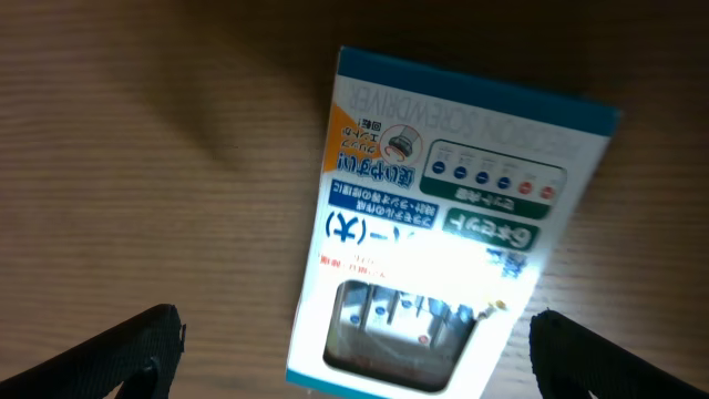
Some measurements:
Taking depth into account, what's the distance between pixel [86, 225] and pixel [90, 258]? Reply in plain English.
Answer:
A straight line from pixel [86, 225] to pixel [90, 258] would be 1.9 centimetres long.
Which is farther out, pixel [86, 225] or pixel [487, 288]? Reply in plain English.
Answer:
Comparing pixel [86, 225] with pixel [487, 288], the object at greater depth is pixel [86, 225].
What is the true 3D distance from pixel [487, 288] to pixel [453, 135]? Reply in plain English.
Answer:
The Euclidean distance from pixel [487, 288] to pixel [453, 135] measures 5.2 centimetres.
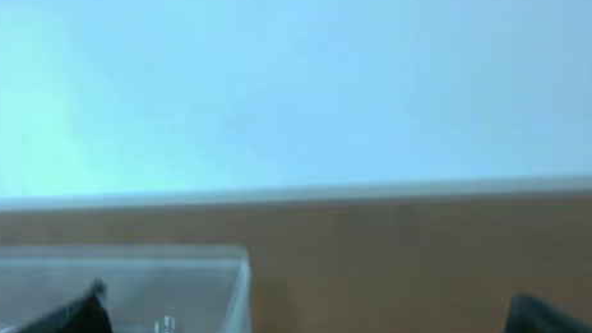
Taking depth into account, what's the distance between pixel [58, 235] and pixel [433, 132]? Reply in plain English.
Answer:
A straight line from pixel [58, 235] to pixel [433, 132] would be 60.2 centimetres long.
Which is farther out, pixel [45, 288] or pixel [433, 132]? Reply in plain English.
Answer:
Comparing pixel [45, 288] with pixel [433, 132], the object at greater depth is pixel [433, 132].
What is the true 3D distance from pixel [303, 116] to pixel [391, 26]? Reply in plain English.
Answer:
The Euclidean distance from pixel [303, 116] to pixel [391, 26] measures 17.5 centimetres.
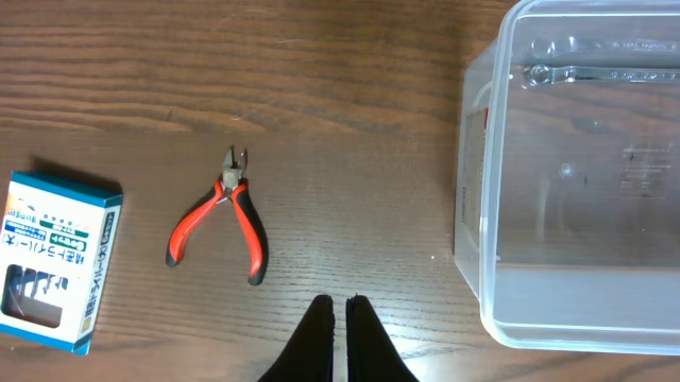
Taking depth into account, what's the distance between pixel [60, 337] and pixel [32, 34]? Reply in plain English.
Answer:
A straight line from pixel [60, 337] to pixel [32, 34] would be 24.5 centimetres long.
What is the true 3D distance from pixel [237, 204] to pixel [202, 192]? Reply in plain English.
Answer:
The Euclidean distance from pixel [237, 204] to pixel [202, 192] measures 3.5 centimetres.
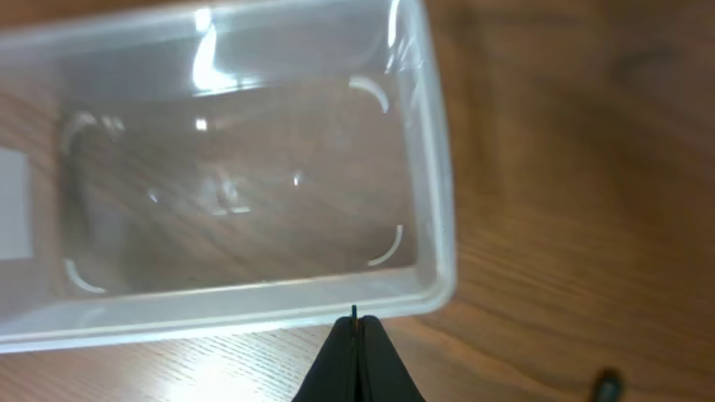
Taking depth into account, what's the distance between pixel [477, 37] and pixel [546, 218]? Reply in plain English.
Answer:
A straight line from pixel [477, 37] to pixel [546, 218] would be 15.3 centimetres long.
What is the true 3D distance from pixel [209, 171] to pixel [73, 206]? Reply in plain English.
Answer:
The Euclidean distance from pixel [209, 171] to pixel [73, 206] measures 12.1 centimetres.
